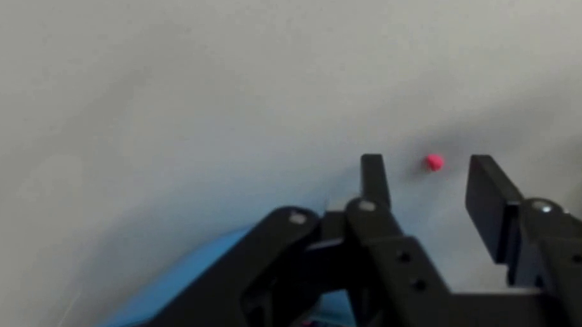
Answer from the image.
### Less than 70 mm between the lens and the spot at pixel (505, 154)? Answer in JSON.
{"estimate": false}

### What's the distance from my viewpoint to the spot at pixel (11, 82)? [mm] Answer in JSON.
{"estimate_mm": 186}

### What's the camera depth reading for the spot at pixel (489, 145)? [mm] Answer in JSON.
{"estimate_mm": 177}

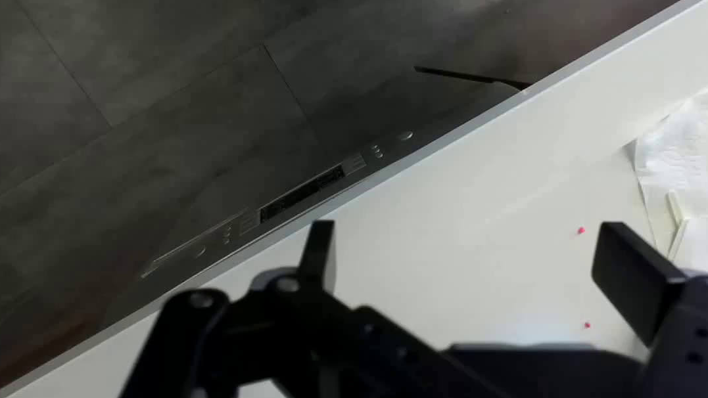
### Less than 990 mm between the lens and the spot at pixel (141, 134)? Answer in JSON.
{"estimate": false}

### What's the distance from my viewpoint to the spot at pixel (340, 122)? [mm] Answer in JSON.
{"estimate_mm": 1338}

### What's the camera depth reading for the spot at pixel (683, 267)? [mm] Answer in JSON.
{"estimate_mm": 574}

